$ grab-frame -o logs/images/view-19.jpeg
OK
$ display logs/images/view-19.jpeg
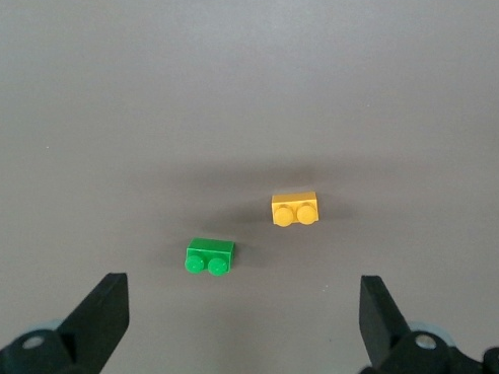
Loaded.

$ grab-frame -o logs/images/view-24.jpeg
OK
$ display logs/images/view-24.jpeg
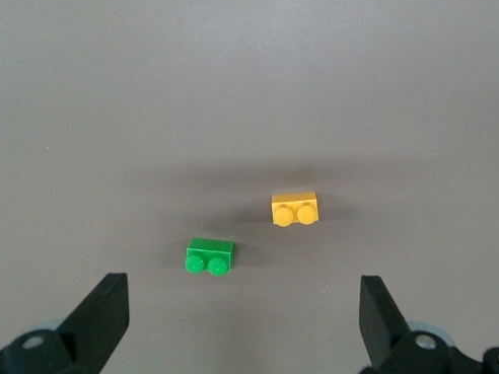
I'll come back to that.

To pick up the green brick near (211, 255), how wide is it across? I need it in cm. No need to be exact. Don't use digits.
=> six centimetres
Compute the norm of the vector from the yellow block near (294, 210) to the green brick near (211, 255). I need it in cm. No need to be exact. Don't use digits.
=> thirteen centimetres
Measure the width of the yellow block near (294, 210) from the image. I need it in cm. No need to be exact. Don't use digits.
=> four centimetres
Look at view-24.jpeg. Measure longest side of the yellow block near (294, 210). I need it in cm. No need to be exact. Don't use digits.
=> six centimetres
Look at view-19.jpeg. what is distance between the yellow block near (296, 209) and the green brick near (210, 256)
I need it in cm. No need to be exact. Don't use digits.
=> thirteen centimetres
